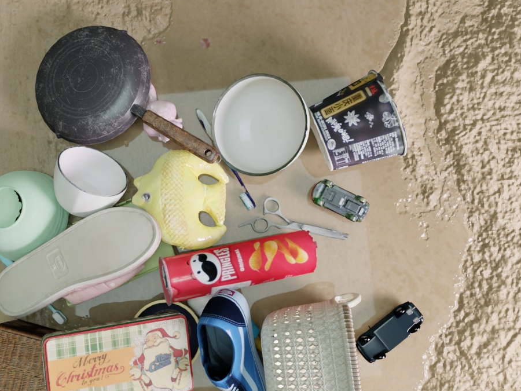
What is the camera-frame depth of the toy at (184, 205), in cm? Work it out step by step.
Edges: (180, 149), (180, 250)
Real size parallel to the image plane ~ 15.6 cm
Size in the image = 250 - 149 = 101 px
Focal length ~ 530 px
Distance from the camera = focal length * real size / size in the image = 530 * 15.6 / 101 = 81.9 cm
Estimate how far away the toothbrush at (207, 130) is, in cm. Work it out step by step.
Edges: (196, 108), (252, 209)
Real size parallel to the image plane ~ 18.8 cm
Size in the image = sqrt((252 - 196)**2 + (209 - 108)**2) = 115 px
Distance from the camera = focal length * real size / size in the image = 530 * 18.8 / 115 = 86.6 cm
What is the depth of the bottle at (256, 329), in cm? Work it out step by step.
Edges: (186, 302), (261, 347)
Real size parallel to the image plane ~ 13.6 cm
Size in the image = sqrt((261 - 186)**2 + (347 - 302)**2) = 87 px
Distance from the camera = focal length * real size / size in the image = 530 * 13.6 / 87 = 82.9 cm
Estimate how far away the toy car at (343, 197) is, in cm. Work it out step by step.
Edges: (313, 187), (366, 213)
Real size parallel to the image plane ~ 9.4 cm
Size in the image = sqrt((366 - 313)**2 + (213 - 187)**2) = 59 px
Distance from the camera = focal length * real size / size in the image = 530 * 9.4 / 59 = 84.4 cm
